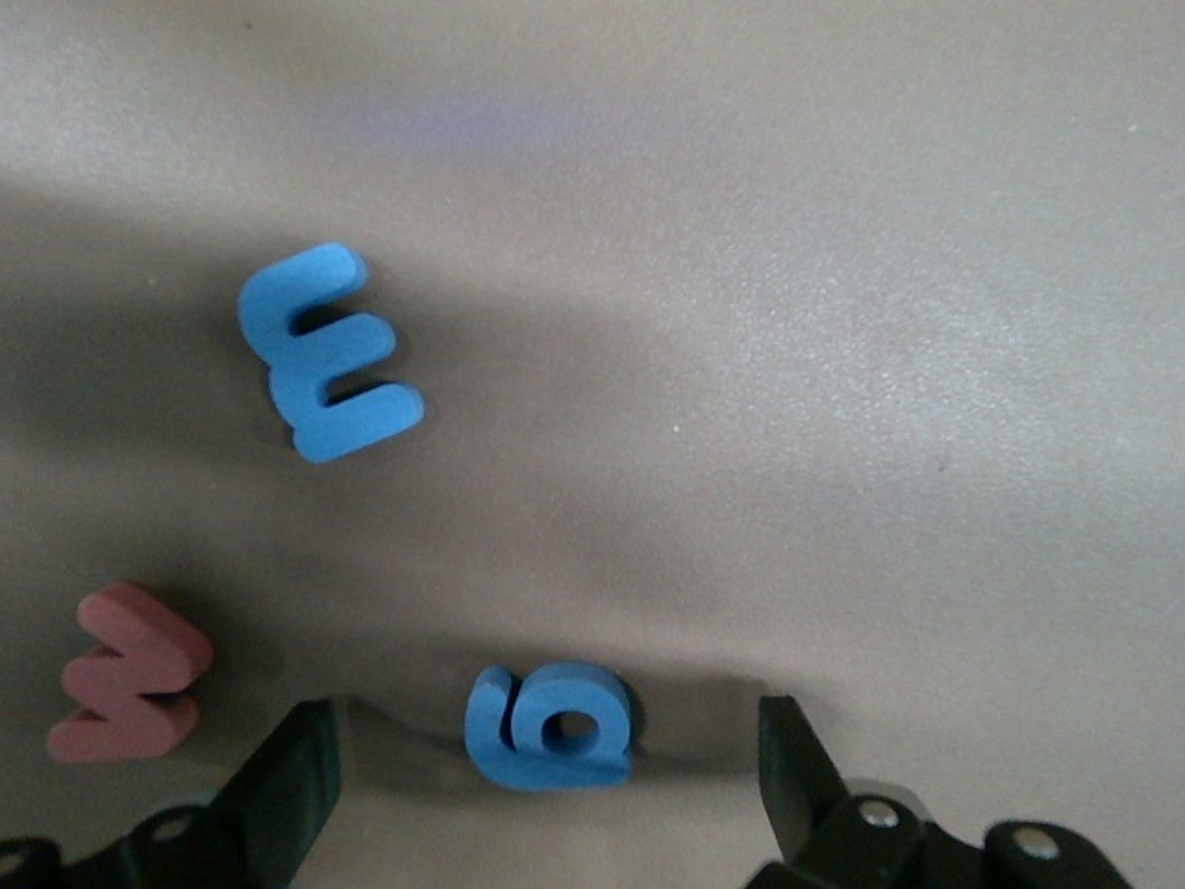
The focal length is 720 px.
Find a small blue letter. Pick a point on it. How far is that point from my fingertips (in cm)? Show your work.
Where the fingertips would meet: at (549, 708), depth ≈ 16.4 cm
Small blue letter: at (550, 726), depth ≈ 14.6 cm
Forward = object depth - fingertip depth = 14.6 - 16.4 = -1.8 cm
Right of the fingertips ≈ 0.2 cm
Down from the fingertips ≈ -0.3 cm
Total distance = sqrt(forward^2 + right^2 + down^2) = sqrt((-1.8)^2 + 0.2^2 + (-0.3)^2) = 1.8 cm
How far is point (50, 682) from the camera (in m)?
0.146
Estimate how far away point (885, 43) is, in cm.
13.2
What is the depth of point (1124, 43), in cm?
13.3
